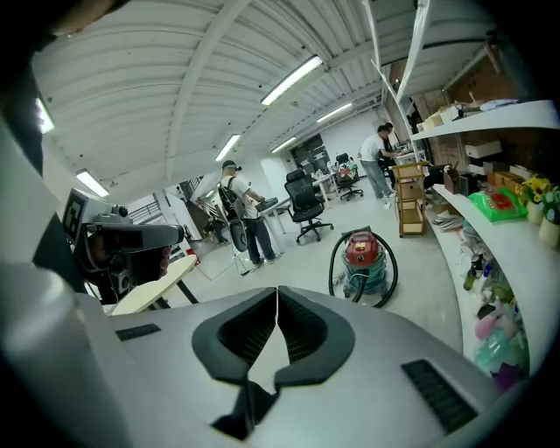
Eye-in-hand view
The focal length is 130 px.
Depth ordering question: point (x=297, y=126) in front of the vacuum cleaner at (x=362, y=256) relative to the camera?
no
